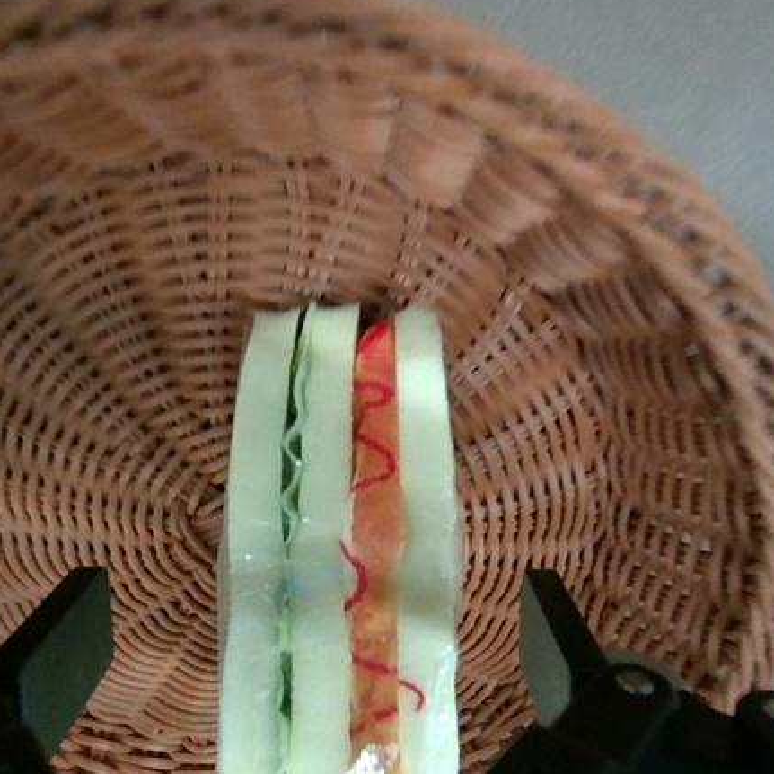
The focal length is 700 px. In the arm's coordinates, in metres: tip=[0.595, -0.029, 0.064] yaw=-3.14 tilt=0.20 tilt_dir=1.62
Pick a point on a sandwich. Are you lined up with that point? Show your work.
Sandwich: at (340, 492)
Going straight down, the gripper lands at: (321, 579)
Error right in the picture ≈ 0.005 m
Error up in the picture ≈ 0.026 m
Picture right, in the arm's axes = (cos(yaw), sin(yaw)) = (cos(-3.14), sin(-3.14)) = (-1.000, -0.002)
Picture up, in the arm's axes = (-sin(yaw), cos(yaw)) = (0.002, -1.000)
Move = error right × picture right + error up × picture up = 0.005 × (-1.000, -0.002) + 0.026 × (0.002, -1.000) = (-0.005, -0.026) m
Goal = tip + move = (0.595, -0.029) + (-0.005, -0.026) = (0.590, -0.055) m
Distance to move = √((-0.005)² + (-0.026)²) = 0.026 m
Lined up (within 0.02 m)? 0.026 ≥ 0.02, so no
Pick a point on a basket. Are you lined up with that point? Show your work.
Basket: at (45, 367)
Going straight down, the gripper lands at: (321, 579)
Error right in the picture ≈ -0.079 m
Error up in the picture ≈ 0.035 m
Picture right, in the arm's axes = (cos(yaw), sin(yaw)) = (cos(-3.14), sin(-3.14)) = (-1.000, -0.002)
Picture up, in the arm's axes = (-sin(yaw), cos(yaw)) = (0.002, -1.000)
Move = error right × picture right + error up × picture up = -0.079 × (-1.000, -0.002) + 0.035 × (0.002, -1.000) = (0.079, -0.035) m
Goal = tip + move = (0.595, -0.029) + (0.079, -0.035) = (0.674, -0.064) m
Distance to move = √(0.079² + (-0.035)²) = 0.086 m
Lined up (within 0.02 m)? 0.086 ≥ 0.02, so no
